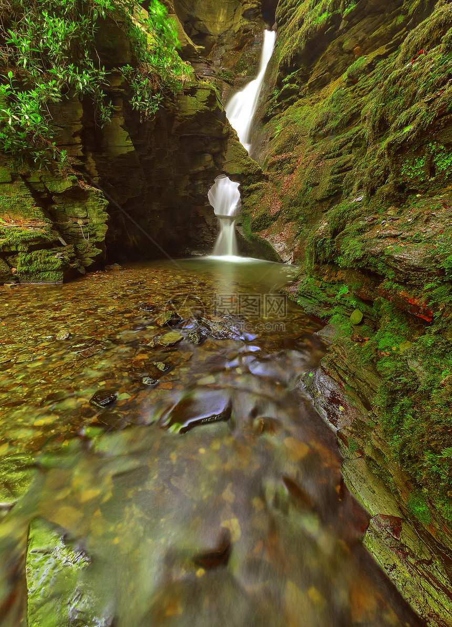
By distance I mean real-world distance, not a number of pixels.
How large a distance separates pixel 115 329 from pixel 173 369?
1304 millimetres

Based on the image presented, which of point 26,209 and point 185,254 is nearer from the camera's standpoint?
point 26,209

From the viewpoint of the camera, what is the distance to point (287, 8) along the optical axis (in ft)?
46.8

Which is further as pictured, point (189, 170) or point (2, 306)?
point (189, 170)

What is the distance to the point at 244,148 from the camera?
11219 mm

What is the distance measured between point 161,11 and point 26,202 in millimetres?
6905

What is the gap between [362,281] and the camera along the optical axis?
3.08m

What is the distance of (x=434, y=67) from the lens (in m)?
2.71

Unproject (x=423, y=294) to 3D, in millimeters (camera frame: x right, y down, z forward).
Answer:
(1754, -172, 1961)

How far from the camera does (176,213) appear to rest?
11.8 m

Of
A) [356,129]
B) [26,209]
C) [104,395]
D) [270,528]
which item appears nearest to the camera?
[270,528]

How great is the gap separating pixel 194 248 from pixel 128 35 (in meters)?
7.96

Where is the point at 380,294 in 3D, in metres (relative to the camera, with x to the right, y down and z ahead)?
(1.83, -0.23, 2.63)

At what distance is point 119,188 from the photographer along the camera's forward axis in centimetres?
851

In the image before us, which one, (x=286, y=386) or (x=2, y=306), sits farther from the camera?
(x=2, y=306)

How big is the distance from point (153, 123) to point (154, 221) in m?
3.69

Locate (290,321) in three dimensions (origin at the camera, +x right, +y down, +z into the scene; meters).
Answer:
(1.20, 0.15, 4.11)

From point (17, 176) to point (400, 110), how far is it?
26.5 ft

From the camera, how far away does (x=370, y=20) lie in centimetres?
862

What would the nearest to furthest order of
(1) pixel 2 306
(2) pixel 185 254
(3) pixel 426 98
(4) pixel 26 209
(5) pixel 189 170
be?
1. (3) pixel 426 98
2. (1) pixel 2 306
3. (4) pixel 26 209
4. (5) pixel 189 170
5. (2) pixel 185 254

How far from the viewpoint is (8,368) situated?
2438 mm

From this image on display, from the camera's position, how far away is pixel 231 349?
10.4 ft

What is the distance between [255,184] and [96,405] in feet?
41.5
